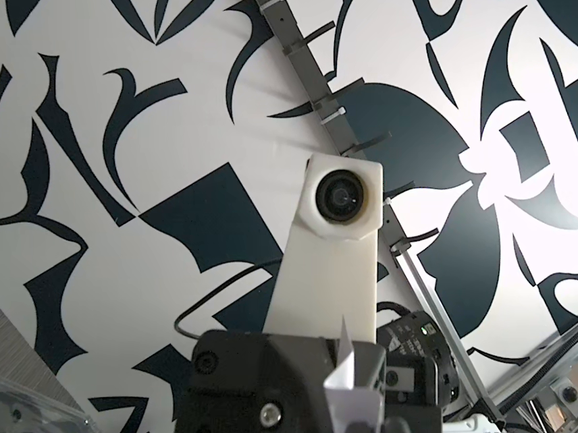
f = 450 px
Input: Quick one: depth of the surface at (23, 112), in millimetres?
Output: Around 620 mm.
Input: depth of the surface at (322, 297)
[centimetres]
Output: Its depth is about 16.8 cm.
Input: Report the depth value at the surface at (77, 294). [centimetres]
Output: Around 66.5 cm.
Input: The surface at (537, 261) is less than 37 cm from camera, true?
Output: no
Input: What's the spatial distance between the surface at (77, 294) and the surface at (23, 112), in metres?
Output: Approximately 0.226 m.
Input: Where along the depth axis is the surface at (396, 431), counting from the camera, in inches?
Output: It's about 3.5 in away.
